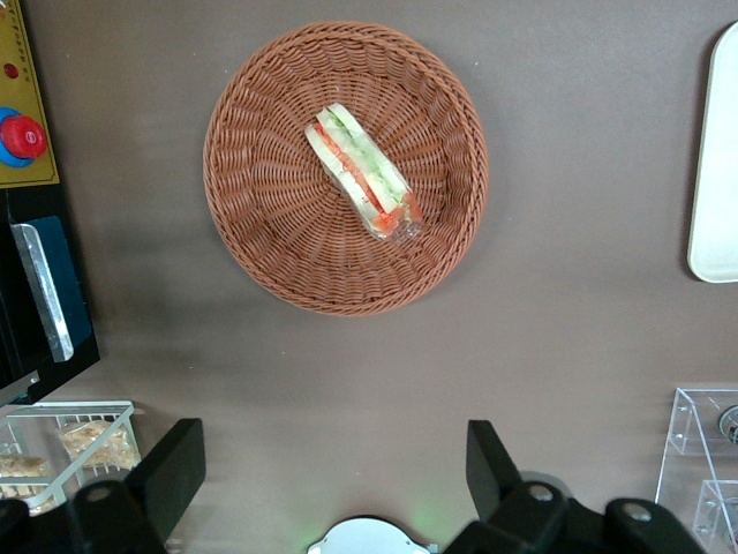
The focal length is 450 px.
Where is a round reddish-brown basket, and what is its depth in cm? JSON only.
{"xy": [255, 218], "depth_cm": 51.3}
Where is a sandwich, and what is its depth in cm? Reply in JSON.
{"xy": [363, 184], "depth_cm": 39.9}
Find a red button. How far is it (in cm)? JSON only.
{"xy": [24, 127], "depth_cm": 46.3}
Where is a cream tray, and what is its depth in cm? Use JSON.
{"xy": [717, 174], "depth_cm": 46.4}
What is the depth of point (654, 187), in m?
0.479
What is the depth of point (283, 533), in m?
0.694
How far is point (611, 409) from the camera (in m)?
0.571
